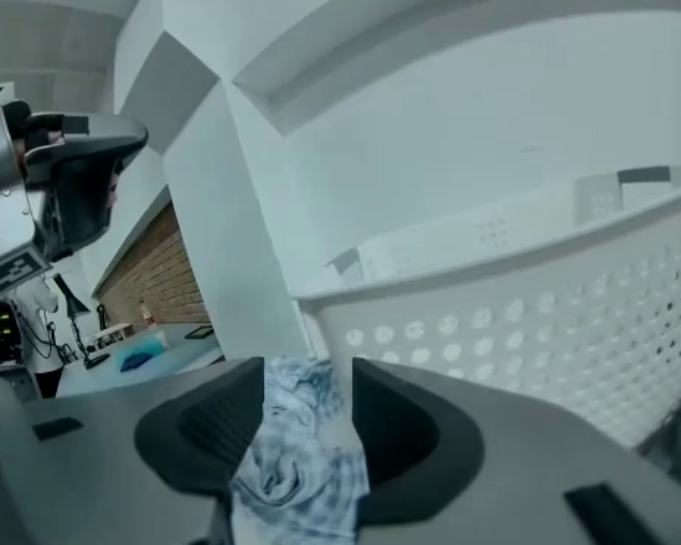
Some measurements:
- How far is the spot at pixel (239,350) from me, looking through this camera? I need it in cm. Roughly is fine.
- About 61 centimeters from the camera.
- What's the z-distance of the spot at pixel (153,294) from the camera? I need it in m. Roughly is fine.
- I'd say 1.25 meters.
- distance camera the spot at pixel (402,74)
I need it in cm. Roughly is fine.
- Close to 39 centimeters.
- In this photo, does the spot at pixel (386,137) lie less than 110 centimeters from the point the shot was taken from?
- yes
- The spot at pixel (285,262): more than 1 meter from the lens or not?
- no
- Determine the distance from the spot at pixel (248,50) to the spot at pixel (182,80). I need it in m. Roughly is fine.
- Roughly 0.19 meters in a straight line.
